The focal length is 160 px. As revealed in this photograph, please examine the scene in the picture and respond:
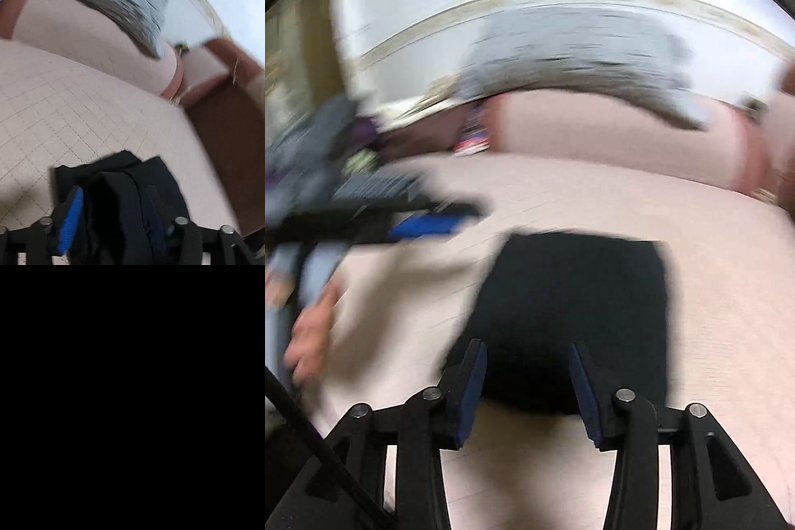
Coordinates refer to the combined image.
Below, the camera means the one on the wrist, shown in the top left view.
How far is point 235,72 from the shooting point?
0.759m

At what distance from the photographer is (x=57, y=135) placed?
249mm

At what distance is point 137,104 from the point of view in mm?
522

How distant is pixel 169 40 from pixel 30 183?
102.4 centimetres

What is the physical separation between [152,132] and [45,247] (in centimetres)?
43.4

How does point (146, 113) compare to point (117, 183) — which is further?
point (146, 113)

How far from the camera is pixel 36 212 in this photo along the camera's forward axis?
0.154m

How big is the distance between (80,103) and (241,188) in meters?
0.707

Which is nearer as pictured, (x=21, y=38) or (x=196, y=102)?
(x=21, y=38)

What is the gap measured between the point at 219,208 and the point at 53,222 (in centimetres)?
63.3

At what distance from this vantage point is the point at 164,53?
0.613 metres

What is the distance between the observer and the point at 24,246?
0.165 ft

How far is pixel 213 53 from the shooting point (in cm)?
87.5

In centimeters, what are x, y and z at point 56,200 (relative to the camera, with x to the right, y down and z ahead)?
(-10.0, 9.0, 18.2)

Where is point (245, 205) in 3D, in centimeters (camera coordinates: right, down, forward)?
(50.1, 29.3, 51.6)

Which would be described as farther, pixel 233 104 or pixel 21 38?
pixel 233 104

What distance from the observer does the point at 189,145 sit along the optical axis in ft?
2.057

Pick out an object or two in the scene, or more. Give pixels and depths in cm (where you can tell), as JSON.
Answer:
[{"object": "black pants", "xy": [123, 220]}, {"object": "grey patterned cloth", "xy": [128, 6]}, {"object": "brown armrest", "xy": [245, 150], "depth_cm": 61.0}, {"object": "pink sofa back cushion", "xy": [75, 32], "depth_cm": 41.7}]
